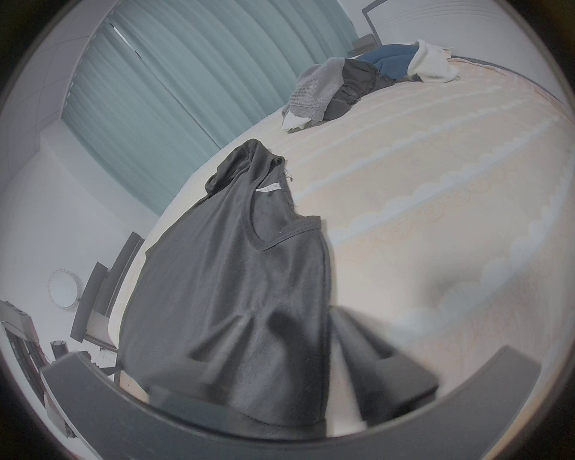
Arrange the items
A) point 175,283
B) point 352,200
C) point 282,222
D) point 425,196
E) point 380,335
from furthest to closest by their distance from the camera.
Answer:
point 175,283 > point 282,222 > point 352,200 > point 425,196 > point 380,335

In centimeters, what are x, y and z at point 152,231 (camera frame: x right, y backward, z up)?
(-87.4, -81.5, -0.5)

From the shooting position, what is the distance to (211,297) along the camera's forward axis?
141mm

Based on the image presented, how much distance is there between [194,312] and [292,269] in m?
0.148

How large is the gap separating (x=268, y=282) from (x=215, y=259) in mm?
89

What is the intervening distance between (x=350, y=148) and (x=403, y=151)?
7.0 centimetres

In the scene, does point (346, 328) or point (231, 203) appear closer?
point (346, 328)

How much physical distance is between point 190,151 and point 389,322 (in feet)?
6.406

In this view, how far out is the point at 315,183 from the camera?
6.91 inches

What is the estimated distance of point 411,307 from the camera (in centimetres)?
6.4

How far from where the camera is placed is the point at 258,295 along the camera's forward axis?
0.134 metres

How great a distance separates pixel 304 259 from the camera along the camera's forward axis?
12.5 centimetres

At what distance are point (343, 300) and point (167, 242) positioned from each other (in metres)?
0.462

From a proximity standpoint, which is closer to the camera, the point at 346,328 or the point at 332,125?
the point at 346,328

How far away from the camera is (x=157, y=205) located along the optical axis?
6.404 feet

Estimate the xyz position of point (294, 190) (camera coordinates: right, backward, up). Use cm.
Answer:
(0.9, -19.1, 5.0)

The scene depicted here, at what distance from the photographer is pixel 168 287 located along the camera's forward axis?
246 millimetres

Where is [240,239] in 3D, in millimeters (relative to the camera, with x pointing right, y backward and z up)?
(-54, -176, -10)

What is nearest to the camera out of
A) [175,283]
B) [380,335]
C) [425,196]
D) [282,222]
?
[380,335]

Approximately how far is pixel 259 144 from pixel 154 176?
2159 millimetres

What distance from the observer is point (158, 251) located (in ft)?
1.254

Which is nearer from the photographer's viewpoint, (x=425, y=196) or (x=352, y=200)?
(x=425, y=196)

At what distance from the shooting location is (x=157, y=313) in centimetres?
21.6
